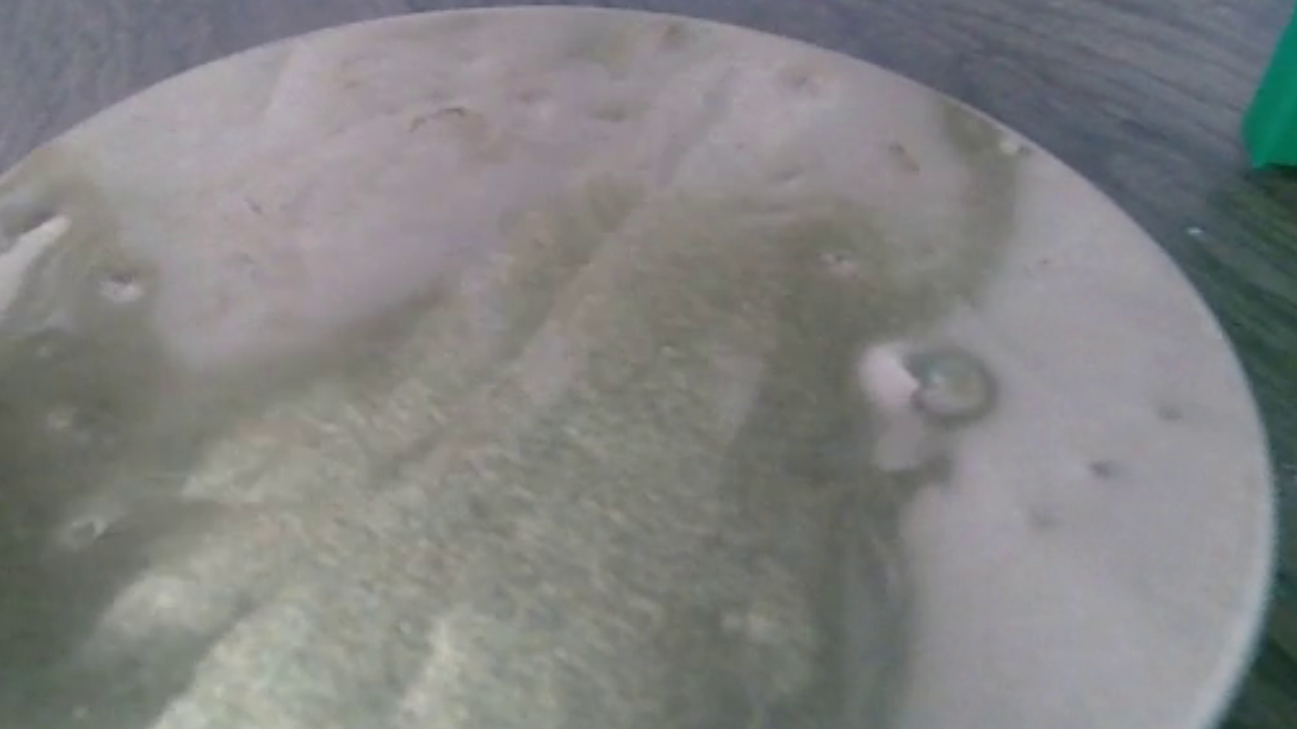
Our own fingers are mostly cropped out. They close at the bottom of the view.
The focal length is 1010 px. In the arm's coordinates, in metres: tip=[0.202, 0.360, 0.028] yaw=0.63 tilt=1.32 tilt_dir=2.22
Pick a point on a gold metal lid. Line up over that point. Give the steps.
Gold metal lid: pixel (494, 479)
Going straight down, the gripper lands at: (538, 700)
Error right in the image ≈ 0.001 m
Error up in the image ≈ -0.016 m, after correcting for the viewing angle (in raw pixels, the point is above the landing spot)
Image right, in the arm's axes = (cos(yaw), sin(yaw)) = (cos(0.63), sin(0.63)) = (0.808, 0.589)
Image up, in the arm's axes = (-sin(yaw), cos(yaw)) = (-0.589, 0.808)
Move = error right × image right + error up × image up = 0.001 × (0.808, 0.589) + (-0.016) × (-0.589, 0.808) = (0.010, -0.012) m
Goal = tip + move = (0.202, 0.360) + (0.010, -0.012) = (0.212, 0.348) m
Length of the move = √(0.010² + (-0.012)²) = 0.016 m
Lined up before the move (within 0.02 m)? 0.016 < 0.02, so yes
